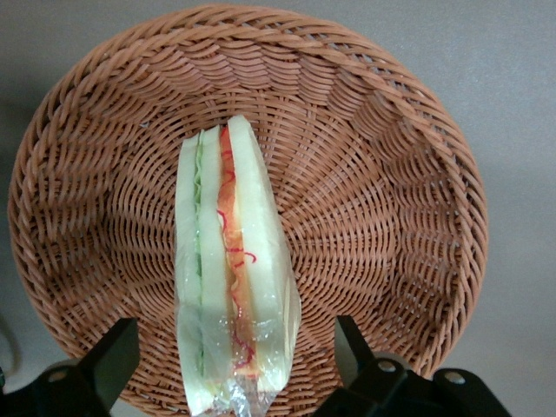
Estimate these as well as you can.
Q: Tell me whether the sandwich seen at column 230, row 278 has to head closer to the camera or farther from the camera to reach the basket seen at column 383, row 217.
[A] closer
[B] farther
A: B
Q: which side of the image does the basket seen at column 383, row 217 need to move toward to line up with the gripper?
[A] right
[B] left
A: B
Q: Which direction, right or left, gets the sandwich seen at column 230, row 278 over to the basket seen at column 383, row 217?
[A] right
[B] left
A: A
